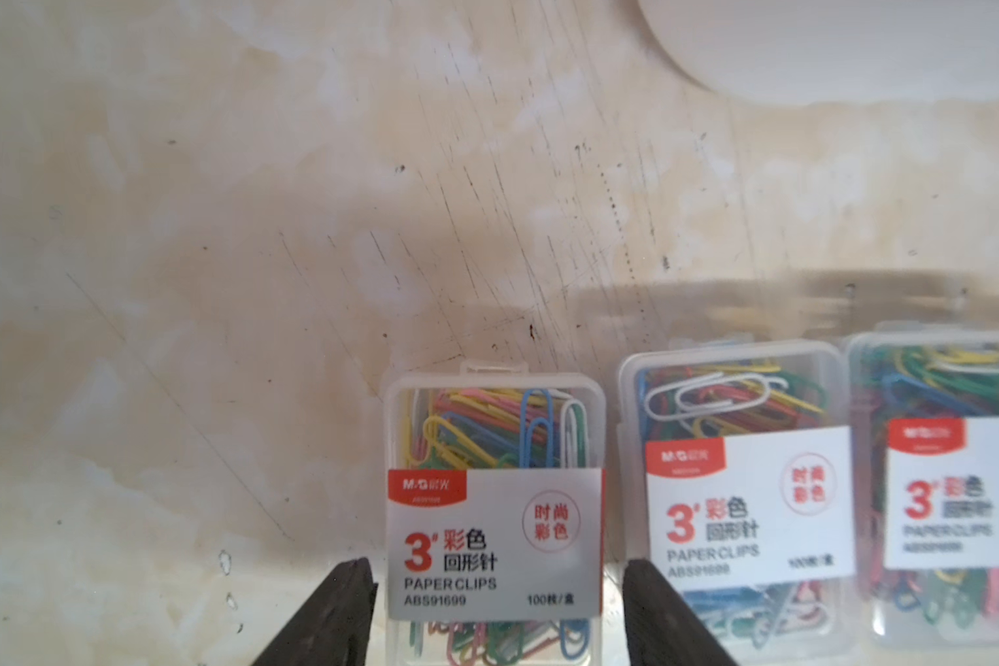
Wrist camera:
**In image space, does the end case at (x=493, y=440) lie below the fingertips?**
no

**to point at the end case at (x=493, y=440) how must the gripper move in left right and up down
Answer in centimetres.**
right by 0.2; up by 2.5

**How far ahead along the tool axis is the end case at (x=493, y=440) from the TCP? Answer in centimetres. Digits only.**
1.6

